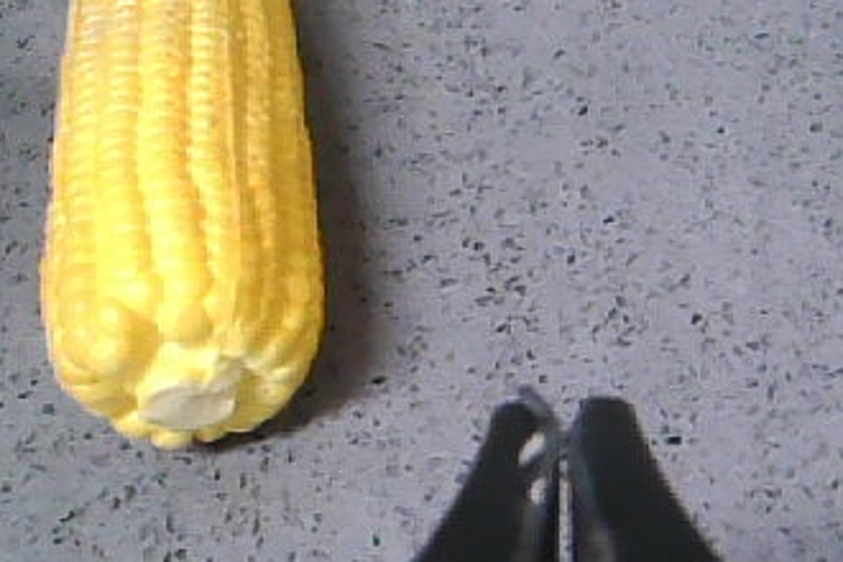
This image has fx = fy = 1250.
Measured from the camera, the corn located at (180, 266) is 21.8cm away.
Measured against the claw, the corn lies left.
